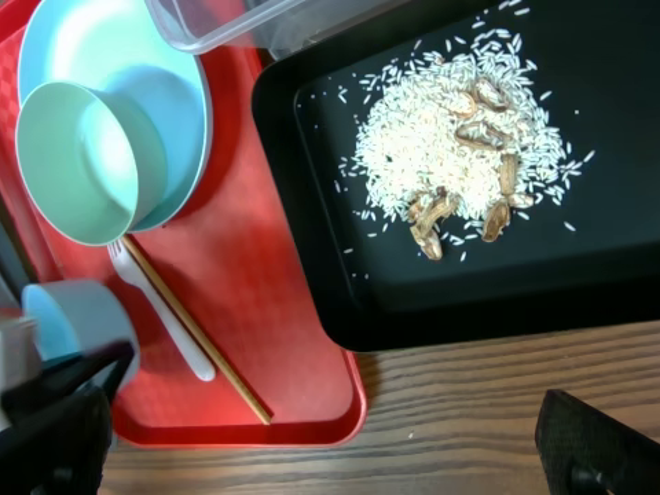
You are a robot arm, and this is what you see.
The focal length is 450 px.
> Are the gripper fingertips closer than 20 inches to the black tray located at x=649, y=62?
yes
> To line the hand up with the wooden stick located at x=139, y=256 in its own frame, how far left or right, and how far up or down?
Move the gripper 15.9 centimetres to the left and 9.5 centimetres down.
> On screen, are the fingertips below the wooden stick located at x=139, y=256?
Yes.
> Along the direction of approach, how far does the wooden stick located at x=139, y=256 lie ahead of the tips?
The wooden stick located at x=139, y=256 is 27.1 centimetres ahead.
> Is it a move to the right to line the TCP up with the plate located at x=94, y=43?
no
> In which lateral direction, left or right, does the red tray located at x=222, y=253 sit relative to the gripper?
From what I can see, left.
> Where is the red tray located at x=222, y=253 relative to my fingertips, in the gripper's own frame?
In gripper coordinates, the offset from the fingertips to the red tray located at x=222, y=253 is 8.2 centimetres to the left, 8.2 centimetres down and 24.9 centimetres forward.
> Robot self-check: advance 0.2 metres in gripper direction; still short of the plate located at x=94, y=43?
yes
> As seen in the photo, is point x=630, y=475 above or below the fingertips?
Point x=630, y=475 appears below the fingertips in the photo.
